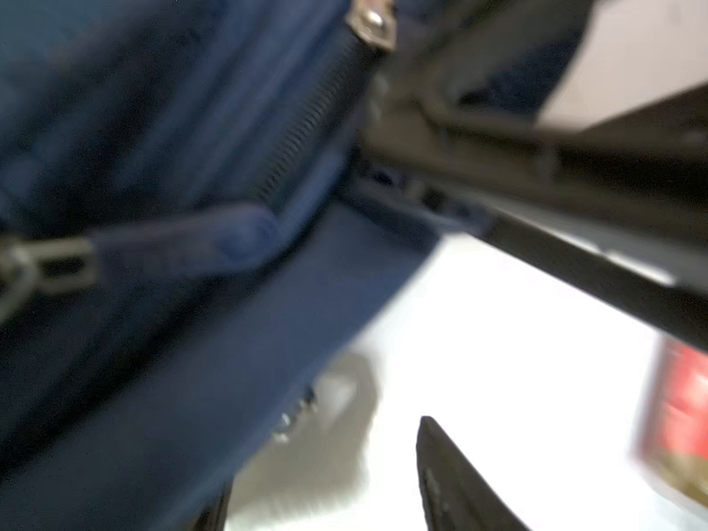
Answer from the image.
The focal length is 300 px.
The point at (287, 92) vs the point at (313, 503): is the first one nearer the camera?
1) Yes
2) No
1
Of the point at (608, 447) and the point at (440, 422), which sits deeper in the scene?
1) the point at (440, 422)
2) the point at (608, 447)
2
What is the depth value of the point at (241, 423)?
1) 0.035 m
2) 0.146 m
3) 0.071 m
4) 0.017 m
3
